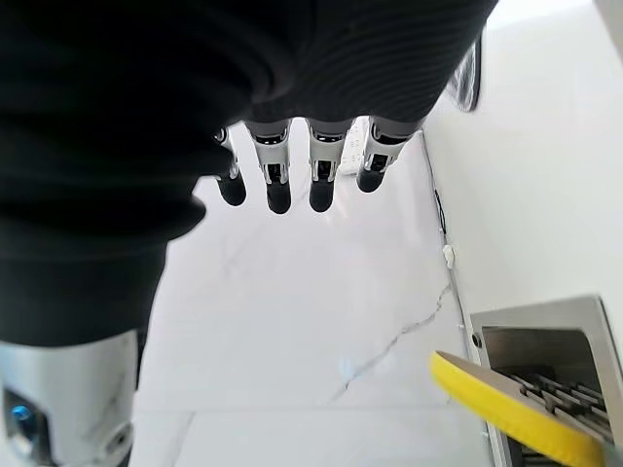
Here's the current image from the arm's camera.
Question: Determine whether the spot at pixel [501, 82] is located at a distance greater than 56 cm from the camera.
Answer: No

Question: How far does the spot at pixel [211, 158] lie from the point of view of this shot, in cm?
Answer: 6.2 cm, roughly.

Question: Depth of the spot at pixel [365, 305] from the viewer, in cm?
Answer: I'd estimate 72.1 cm.

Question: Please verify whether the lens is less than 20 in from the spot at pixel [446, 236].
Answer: No

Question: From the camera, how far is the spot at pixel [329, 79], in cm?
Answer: Depth: 7.5 cm.

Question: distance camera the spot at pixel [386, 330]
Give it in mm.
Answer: Its depth is about 695 mm.

